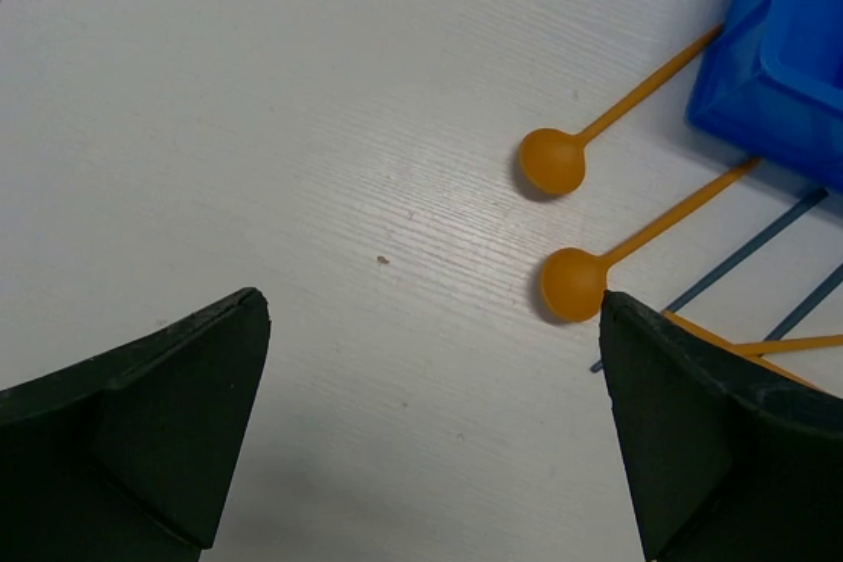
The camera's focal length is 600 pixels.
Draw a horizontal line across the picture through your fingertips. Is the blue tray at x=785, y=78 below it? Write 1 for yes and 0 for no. 0.
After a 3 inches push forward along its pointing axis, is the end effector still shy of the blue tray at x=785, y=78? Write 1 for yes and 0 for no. 1
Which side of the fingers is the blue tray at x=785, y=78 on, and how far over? Roughly 167 millimetres to the right.
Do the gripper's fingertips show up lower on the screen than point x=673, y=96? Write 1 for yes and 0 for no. 1.
